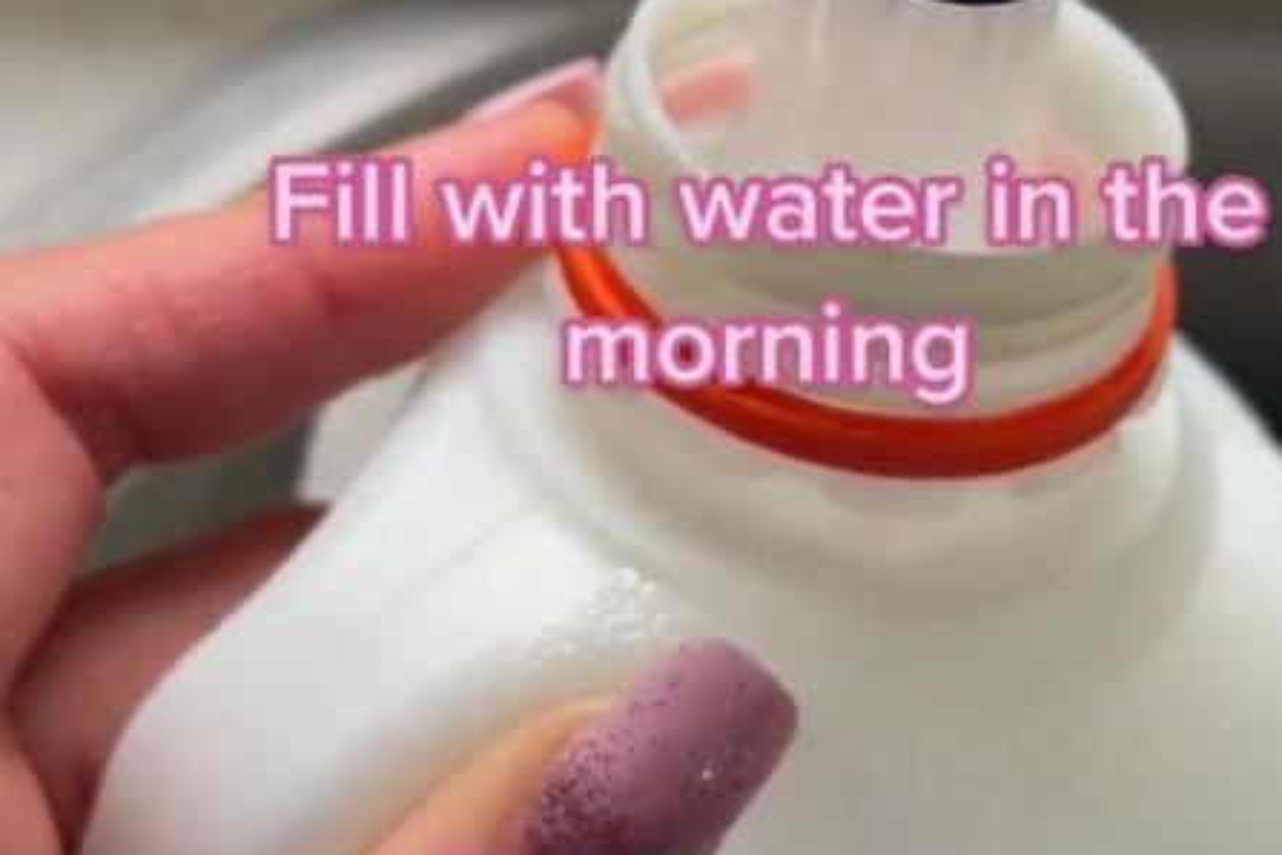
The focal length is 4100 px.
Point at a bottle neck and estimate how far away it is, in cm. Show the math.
Location: (956, 276)
Edge pixels: (606, 116), (1162, 276)
Size in pixels = sqrt((1162 - 606)^2 + (276 - 116)^2) = 579 px
Real size: about 4.0 cm
Depth = focal length * real size / size in pixels = 4100 * 4.0 / 579 = 28.3 cm
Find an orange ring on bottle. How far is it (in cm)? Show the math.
Location: (879, 428)
Edge pixels: (580, 314), (1125, 417)
Size in pixels = sqrt((1125 - 580)^2 + (417 - 314)^2) = 555 px
Real size: about 3.8 cm
Depth = focal length * real size / size in pixels = 4100 * 3.8 / 555 = 28.1 cm
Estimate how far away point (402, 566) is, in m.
0.29
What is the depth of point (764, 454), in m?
0.28
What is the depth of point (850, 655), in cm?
28.9
